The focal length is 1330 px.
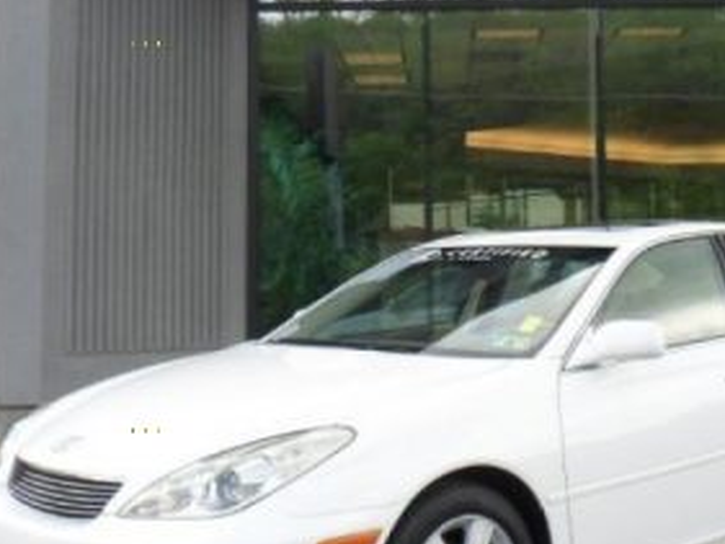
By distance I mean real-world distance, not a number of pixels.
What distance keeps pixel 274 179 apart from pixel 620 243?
237 inches

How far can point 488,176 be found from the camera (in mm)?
10863

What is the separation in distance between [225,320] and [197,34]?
2234 mm

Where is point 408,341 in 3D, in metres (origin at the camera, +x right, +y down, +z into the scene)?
(0.17, 0.25, 4.94)

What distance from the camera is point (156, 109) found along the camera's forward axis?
10.1 m

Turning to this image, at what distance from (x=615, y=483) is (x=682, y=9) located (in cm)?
711

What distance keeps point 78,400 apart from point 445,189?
643cm

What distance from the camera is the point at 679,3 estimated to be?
10.8 metres

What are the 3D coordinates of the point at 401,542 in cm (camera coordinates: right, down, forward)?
(12, 78, 397)

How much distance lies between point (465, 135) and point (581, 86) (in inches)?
40.9

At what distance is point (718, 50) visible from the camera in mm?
10767

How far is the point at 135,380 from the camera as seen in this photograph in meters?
4.88

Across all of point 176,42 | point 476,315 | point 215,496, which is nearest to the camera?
point 215,496

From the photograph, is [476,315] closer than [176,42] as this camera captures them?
Yes

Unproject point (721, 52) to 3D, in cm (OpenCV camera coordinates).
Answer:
(296, -181, 1077)

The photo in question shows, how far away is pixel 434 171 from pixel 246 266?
1710 millimetres

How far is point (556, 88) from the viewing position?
10.8 metres

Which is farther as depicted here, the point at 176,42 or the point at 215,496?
the point at 176,42

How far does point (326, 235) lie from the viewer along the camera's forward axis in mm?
10940

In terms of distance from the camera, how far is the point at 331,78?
10939 mm

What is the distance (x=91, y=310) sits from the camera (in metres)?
9.72

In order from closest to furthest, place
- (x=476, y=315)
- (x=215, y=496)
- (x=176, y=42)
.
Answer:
(x=215, y=496), (x=476, y=315), (x=176, y=42)
